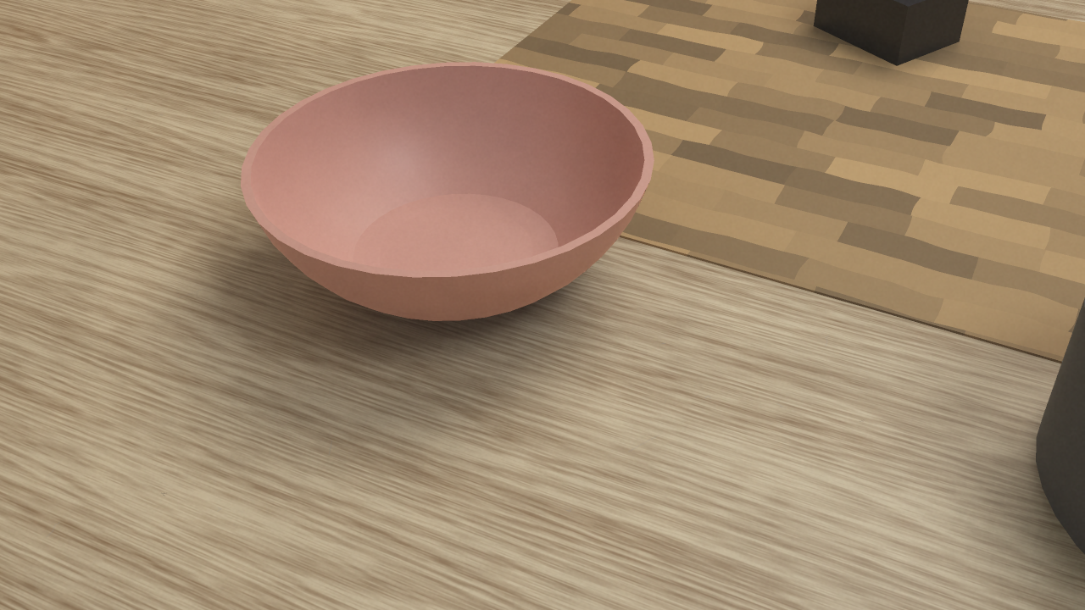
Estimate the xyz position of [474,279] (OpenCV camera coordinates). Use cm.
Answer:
(-1.9, -0.7, 31.2)

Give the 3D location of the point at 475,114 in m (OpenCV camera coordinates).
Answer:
(-0.024, -0.069, 0.412)

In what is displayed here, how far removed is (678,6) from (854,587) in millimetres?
340

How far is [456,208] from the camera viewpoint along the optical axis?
0.40 meters

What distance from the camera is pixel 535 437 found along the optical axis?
320 mm

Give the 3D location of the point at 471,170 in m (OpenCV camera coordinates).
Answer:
(-0.026, -0.049, 0.412)

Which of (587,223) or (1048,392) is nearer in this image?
(1048,392)

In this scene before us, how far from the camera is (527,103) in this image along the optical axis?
1.336 ft

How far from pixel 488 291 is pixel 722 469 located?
0.265 feet

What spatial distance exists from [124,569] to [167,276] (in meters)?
0.12

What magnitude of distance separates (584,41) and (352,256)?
189 mm

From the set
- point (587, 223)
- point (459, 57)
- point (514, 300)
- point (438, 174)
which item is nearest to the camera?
point (514, 300)

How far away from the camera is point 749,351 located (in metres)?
0.35

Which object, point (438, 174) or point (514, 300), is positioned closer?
point (514, 300)

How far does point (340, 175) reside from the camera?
396 mm

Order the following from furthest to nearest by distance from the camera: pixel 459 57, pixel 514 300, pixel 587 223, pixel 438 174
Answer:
pixel 459 57 → pixel 438 174 → pixel 587 223 → pixel 514 300

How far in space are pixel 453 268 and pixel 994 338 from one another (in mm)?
171

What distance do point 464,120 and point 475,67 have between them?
0.02 meters

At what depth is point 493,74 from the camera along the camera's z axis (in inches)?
16.04

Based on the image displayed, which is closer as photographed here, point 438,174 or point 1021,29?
point 438,174

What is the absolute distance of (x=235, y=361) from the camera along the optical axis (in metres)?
0.35

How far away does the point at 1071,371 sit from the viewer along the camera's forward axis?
285 millimetres

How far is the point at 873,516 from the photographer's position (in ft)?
0.97
